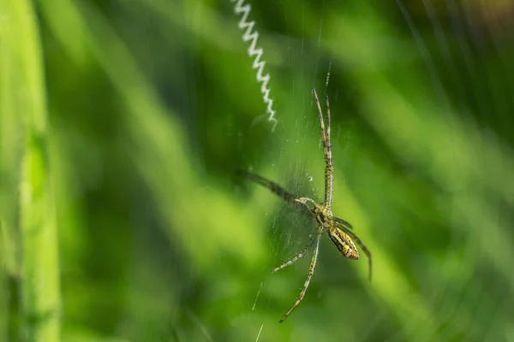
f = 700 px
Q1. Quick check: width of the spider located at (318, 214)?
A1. 1.7 cm

